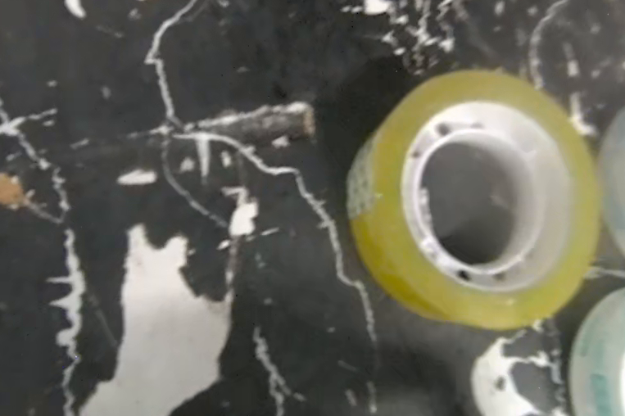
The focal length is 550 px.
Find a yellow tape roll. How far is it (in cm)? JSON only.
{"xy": [473, 109], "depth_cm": 11.0}
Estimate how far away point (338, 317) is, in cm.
11.4
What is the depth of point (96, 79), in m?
0.11
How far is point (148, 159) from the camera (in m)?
0.11
